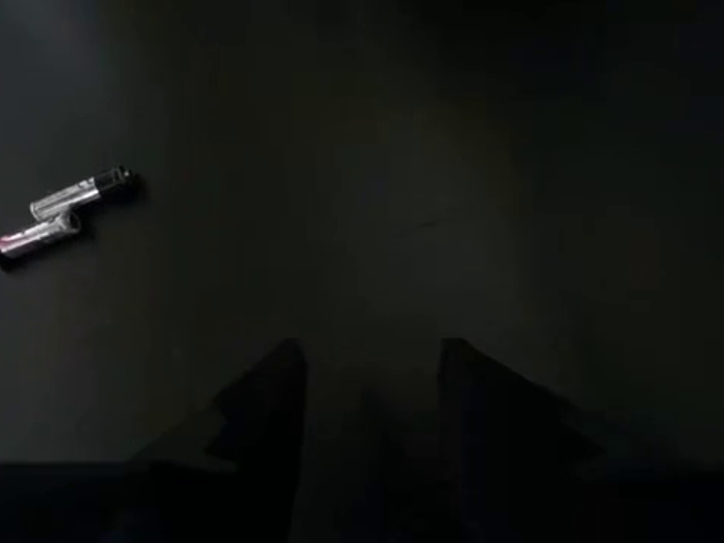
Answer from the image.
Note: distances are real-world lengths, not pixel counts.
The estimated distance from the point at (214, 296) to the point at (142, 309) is 29 mm.
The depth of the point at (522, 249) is 156 mm.
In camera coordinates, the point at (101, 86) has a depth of 209 mm.
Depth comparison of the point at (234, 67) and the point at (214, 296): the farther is the point at (234, 67).
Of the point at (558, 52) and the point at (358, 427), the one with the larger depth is the point at (558, 52).
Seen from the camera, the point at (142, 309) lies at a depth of 174 mm.
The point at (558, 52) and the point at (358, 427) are 143 mm apart.
